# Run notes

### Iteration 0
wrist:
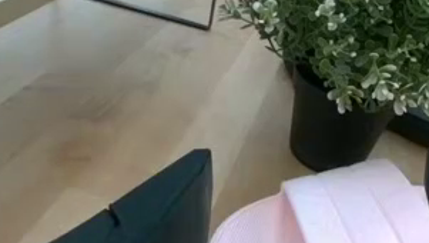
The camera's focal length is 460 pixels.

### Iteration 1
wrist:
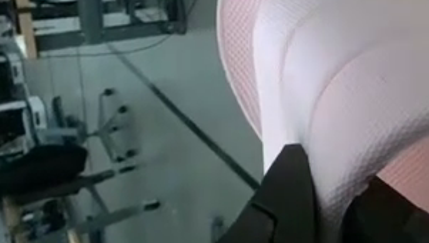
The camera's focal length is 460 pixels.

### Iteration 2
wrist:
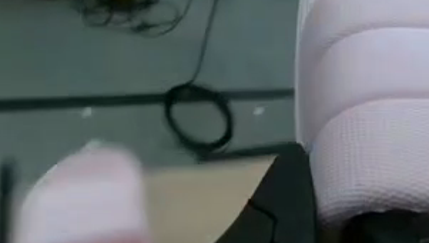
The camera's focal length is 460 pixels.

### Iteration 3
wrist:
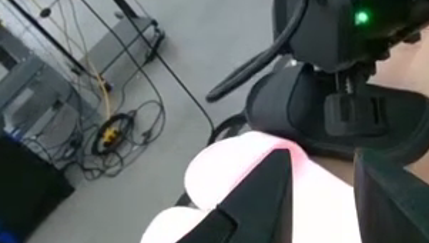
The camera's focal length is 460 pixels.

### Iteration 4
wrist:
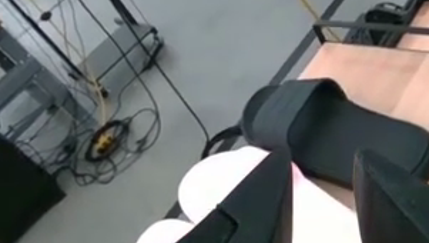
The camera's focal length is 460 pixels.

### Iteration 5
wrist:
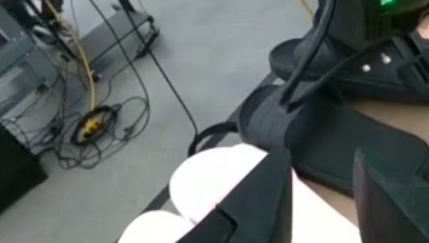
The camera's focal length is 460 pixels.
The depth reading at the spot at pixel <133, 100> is 270.8 cm.
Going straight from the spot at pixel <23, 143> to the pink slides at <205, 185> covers 239.9 cm.
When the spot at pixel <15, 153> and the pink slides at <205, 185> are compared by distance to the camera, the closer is the pink slides at <205, 185>.
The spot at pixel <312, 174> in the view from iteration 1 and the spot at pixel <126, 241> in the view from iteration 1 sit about 449.8 cm from each other.
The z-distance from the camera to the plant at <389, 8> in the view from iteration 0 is 24.9 cm.
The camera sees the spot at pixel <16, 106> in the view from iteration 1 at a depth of 510.1 cm.
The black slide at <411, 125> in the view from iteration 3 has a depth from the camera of 38.1 cm.
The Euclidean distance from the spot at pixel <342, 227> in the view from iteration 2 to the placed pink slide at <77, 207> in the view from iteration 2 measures 29.9 cm.
